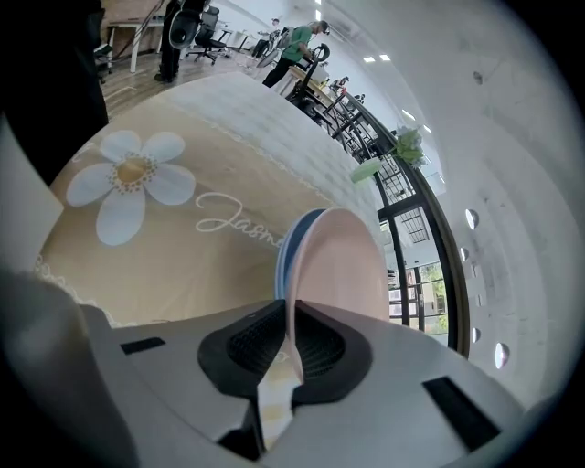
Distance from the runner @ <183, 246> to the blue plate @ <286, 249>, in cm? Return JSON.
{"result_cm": 11.5}

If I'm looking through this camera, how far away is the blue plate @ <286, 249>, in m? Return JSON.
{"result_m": 0.154}

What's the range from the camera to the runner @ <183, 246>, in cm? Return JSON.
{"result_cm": 12.8}

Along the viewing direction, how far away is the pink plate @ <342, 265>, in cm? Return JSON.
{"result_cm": 17.3}

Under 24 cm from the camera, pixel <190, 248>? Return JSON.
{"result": true}

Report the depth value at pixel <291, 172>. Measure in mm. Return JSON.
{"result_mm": 279}

